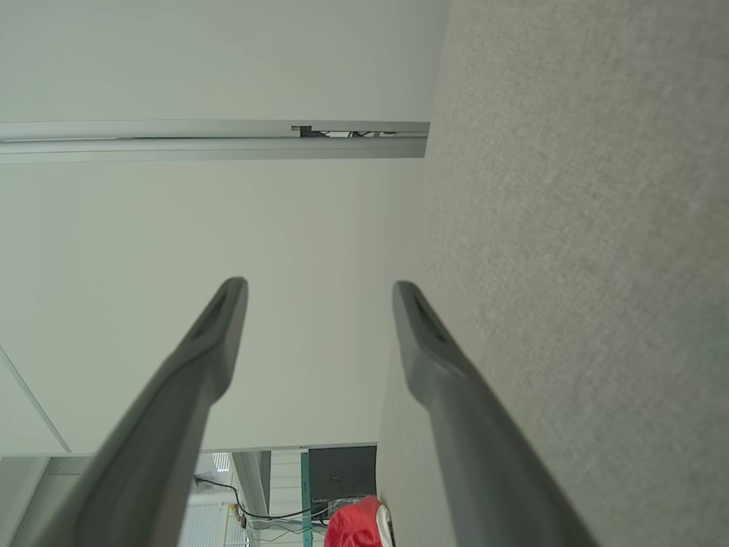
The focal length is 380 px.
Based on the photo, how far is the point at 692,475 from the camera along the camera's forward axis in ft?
0.41

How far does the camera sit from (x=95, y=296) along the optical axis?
775 millimetres

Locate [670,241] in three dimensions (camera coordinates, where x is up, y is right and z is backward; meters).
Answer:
(0.011, 0.099, -0.129)

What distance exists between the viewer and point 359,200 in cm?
73.0

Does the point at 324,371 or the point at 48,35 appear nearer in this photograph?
the point at 48,35

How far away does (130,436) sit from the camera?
0.189 ft

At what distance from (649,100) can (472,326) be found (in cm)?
16.2

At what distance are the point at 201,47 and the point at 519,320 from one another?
1.996 feet

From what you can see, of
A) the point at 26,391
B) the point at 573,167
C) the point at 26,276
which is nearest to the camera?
the point at 573,167

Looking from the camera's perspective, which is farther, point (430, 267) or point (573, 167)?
point (430, 267)

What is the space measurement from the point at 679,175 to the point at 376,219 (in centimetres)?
64.2

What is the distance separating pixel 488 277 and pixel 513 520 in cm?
19.6

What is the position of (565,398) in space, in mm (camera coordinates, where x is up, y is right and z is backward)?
(-57, 91, -178)

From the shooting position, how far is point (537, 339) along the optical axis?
0.20m

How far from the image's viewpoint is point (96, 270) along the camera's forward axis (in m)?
0.74

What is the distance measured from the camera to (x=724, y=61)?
109 mm

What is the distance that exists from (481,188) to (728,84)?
0.14 metres

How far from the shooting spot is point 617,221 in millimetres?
148

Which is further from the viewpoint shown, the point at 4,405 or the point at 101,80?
the point at 4,405

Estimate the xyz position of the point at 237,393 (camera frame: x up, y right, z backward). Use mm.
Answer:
(-333, -354, -1007)

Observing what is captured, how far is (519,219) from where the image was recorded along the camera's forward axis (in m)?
0.21

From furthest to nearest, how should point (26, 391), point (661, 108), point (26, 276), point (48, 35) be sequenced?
point (26, 391) > point (26, 276) > point (48, 35) > point (661, 108)

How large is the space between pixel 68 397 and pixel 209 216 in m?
0.73
